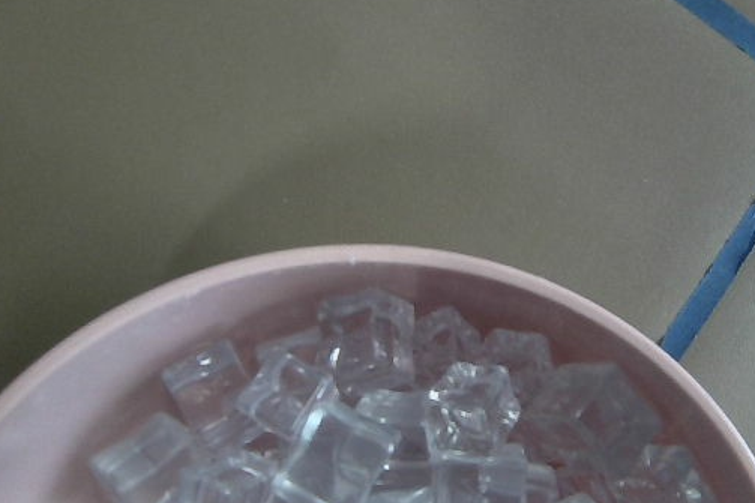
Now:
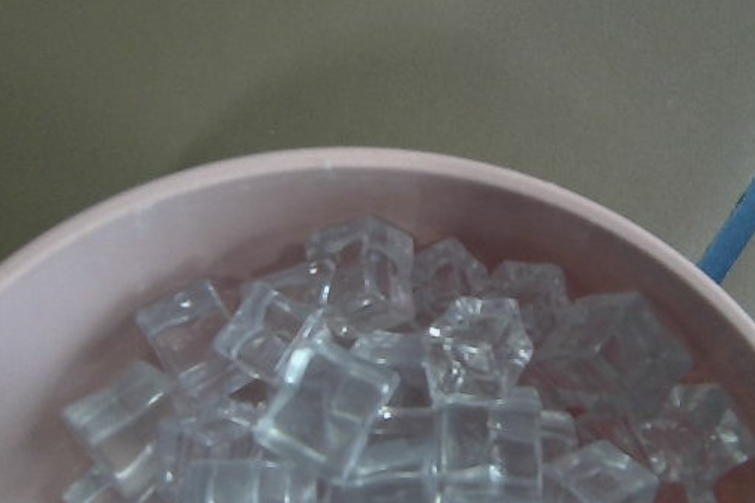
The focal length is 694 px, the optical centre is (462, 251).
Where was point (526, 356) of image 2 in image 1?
[514, 417]
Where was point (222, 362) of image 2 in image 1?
[240, 417]
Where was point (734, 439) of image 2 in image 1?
[698, 495]
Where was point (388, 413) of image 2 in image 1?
[387, 465]
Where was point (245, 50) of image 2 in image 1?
[262, 125]
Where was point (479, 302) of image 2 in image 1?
[473, 368]
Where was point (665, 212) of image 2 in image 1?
[640, 280]
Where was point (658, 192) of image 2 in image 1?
[634, 262]
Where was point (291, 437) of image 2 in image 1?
[303, 489]
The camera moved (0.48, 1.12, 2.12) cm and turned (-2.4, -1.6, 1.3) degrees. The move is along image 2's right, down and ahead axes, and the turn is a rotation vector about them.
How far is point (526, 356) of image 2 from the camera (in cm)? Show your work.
Match in image 1: (514, 417)
Lens distortion: small
With the camera's turn undone = (514, 417) rotated by (2.4, 1.6, -1.3) degrees = (536, 386)
Parallax in y = 386 − 356 = 30 px
Pixels from centre = 386 − 251 = 135 px
Depth = (focal length × move down − pixels from centre × move ahead) ÷ parallax = (694 × 1.12 − 135 × 2.12) ÷ 30 = (777.28 − 286.2) ÷ 30 = 491.08 ÷ 30 = 16.4 cm
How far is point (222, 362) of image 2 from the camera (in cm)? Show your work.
Match in image 1: (240, 417)
Lens distortion: small
With the camera's turn undone = (240, 417) rotated by (2.4, 1.6, -1.3) degrees = (267, 390)
Parallax in x = 267 − 222 = 45 px
Pixels from centre = 267 − 462 = -195 px
Depth = (focal length × move right − pixels from centre × move ahead) ÷ parallax = (694 × 0.48 − (-195) × 2.12) ÷ 45 = (333.12 − (-413.4)) ÷ 45 = 746.52 ÷ 45 = 16.6 cm
